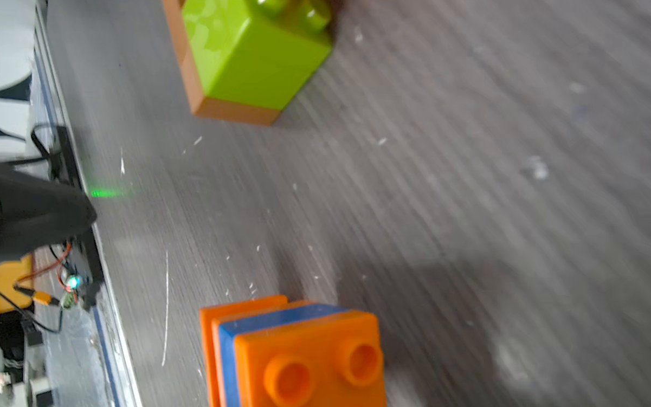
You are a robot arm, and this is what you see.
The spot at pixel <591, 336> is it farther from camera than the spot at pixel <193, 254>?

no

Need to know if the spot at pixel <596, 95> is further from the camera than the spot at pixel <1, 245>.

no

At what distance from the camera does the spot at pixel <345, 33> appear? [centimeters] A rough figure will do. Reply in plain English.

The distance from the camera to the spot at pixel <345, 33> is 11 cm.

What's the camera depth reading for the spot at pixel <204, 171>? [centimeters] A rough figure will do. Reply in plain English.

The camera is separated from the spot at pixel <204, 171> by 19 cm.

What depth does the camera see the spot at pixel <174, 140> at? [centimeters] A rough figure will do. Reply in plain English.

The camera sees the spot at pixel <174, 140> at a depth of 21 cm.

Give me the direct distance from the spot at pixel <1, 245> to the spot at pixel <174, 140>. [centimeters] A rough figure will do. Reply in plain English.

The straight-line distance between the spot at pixel <1, 245> and the spot at pixel <174, 140> is 10 cm.

